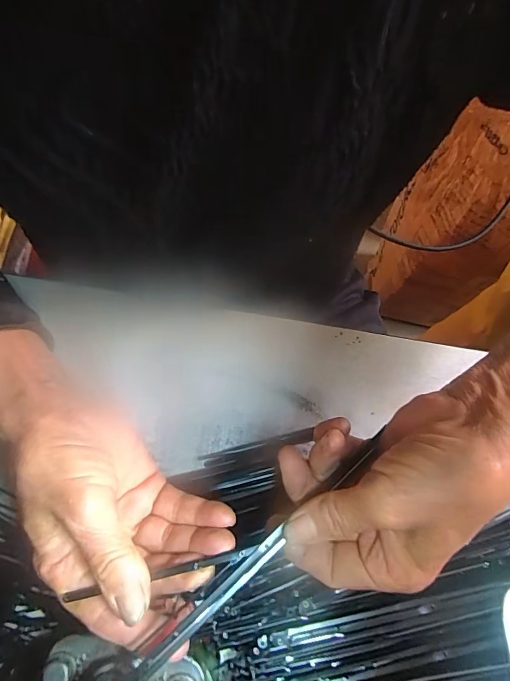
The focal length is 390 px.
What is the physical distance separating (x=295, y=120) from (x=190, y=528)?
0.662 feet

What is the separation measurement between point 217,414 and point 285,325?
0.084 meters

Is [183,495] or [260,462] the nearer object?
[183,495]

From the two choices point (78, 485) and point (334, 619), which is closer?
point (78, 485)

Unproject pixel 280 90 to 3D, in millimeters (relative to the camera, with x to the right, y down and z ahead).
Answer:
(10, -96, 157)

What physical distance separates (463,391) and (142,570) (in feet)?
0.558

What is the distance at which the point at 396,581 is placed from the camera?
0.549ft

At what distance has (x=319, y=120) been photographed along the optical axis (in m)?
0.164

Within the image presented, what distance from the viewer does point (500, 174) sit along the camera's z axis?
58.1cm

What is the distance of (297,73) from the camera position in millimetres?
152

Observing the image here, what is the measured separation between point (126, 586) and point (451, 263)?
78.6 cm

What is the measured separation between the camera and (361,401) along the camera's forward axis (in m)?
0.277

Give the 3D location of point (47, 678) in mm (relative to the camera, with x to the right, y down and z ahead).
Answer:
(-99, 162, 184)

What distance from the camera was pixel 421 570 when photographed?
161 millimetres

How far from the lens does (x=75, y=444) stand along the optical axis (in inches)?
7.65

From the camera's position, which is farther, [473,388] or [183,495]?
[183,495]

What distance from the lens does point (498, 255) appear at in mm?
686

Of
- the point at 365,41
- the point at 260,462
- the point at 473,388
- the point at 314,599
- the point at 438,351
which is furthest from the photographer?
the point at 438,351

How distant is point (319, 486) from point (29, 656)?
191 millimetres

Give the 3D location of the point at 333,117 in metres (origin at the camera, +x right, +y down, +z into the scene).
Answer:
(0.032, -0.090, 0.163)

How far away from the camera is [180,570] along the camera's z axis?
0.188 metres

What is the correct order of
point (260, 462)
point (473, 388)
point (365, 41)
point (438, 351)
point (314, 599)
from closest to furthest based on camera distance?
point (365, 41)
point (473, 388)
point (314, 599)
point (260, 462)
point (438, 351)

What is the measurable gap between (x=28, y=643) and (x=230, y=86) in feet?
0.993
